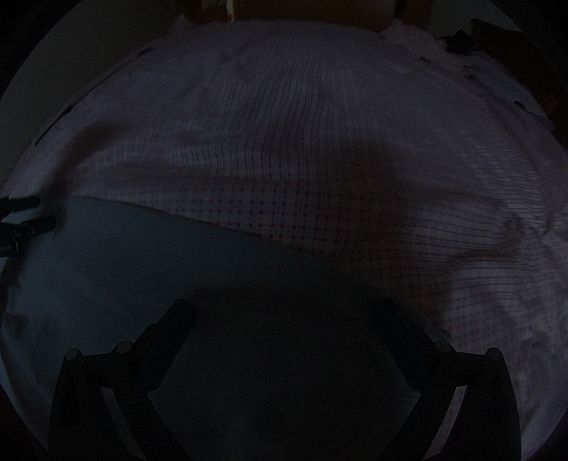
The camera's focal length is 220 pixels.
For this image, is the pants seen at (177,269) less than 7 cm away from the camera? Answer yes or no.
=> no
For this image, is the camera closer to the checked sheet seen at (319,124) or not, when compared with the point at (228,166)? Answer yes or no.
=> no
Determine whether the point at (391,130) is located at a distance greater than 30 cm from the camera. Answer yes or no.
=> no
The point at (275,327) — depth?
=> 10.1 cm
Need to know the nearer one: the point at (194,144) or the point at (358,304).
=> the point at (358,304)
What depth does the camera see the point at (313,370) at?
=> 9.1 cm
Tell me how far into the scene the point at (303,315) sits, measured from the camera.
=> 10.3 cm
